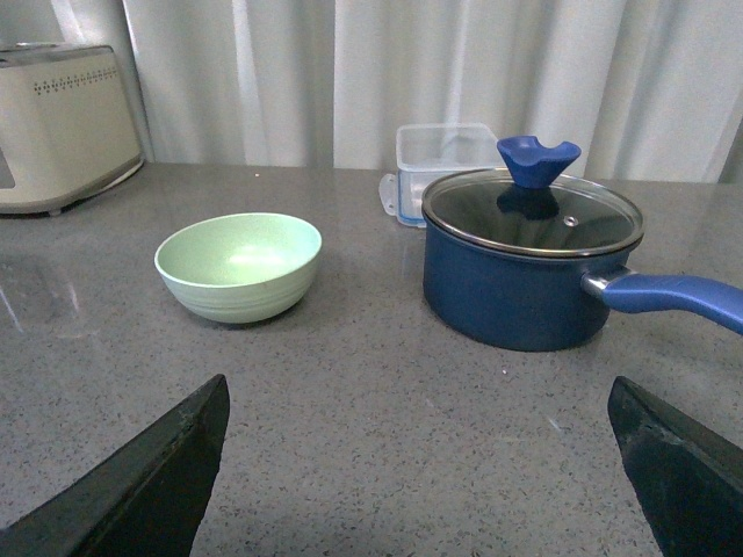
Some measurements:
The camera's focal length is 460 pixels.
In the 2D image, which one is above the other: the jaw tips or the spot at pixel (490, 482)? In the 2D image, the jaw tips are above the spot at pixel (490, 482).
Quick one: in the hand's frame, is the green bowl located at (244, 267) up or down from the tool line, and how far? Go 5.2 in down.
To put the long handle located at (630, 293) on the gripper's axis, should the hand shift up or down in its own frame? Shift down.
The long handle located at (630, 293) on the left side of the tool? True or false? false
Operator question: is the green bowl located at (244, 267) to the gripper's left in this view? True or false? true
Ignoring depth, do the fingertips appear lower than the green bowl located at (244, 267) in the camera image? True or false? True.
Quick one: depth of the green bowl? Looks like 16.9 in.
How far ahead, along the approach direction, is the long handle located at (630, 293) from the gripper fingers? That'd be 6.4 in.
